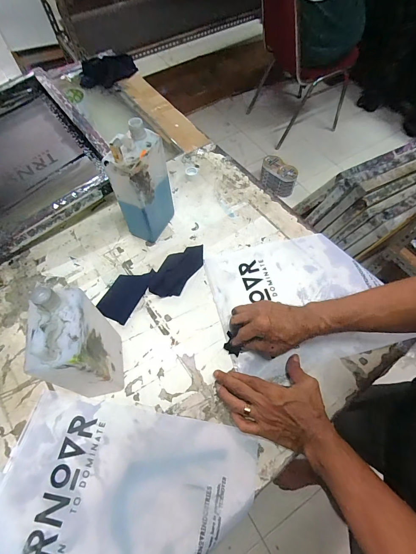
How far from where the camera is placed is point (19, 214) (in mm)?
617

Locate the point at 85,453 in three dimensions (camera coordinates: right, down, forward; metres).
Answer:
(-0.178, 0.258, 0.427)

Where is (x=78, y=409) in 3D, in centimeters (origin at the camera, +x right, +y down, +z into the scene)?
(-20.2, 20.7, 45.7)

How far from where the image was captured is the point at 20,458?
1.373ft

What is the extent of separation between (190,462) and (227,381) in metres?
0.12

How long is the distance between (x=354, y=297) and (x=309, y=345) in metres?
0.12

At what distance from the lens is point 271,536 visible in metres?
0.98

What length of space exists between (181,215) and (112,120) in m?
0.37

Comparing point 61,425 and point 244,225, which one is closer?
point 61,425

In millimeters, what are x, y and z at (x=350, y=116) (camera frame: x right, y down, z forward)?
(934, -1054, 1923)

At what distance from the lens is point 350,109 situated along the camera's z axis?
1.91m

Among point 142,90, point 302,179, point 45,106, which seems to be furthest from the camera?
point 302,179

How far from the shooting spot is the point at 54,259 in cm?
58.8

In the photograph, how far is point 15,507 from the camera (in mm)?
390

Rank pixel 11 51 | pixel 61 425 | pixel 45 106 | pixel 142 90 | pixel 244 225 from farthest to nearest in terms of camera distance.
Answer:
1. pixel 11 51
2. pixel 142 90
3. pixel 45 106
4. pixel 244 225
5. pixel 61 425

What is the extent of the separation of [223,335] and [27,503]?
14.11 inches

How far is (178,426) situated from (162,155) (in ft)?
1.44

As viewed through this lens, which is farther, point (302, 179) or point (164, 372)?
point (302, 179)

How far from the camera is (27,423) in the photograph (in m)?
0.45

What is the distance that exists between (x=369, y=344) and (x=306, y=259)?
18.9 cm

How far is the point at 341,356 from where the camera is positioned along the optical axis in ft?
1.61

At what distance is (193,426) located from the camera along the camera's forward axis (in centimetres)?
43.9

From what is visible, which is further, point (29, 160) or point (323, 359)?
point (29, 160)
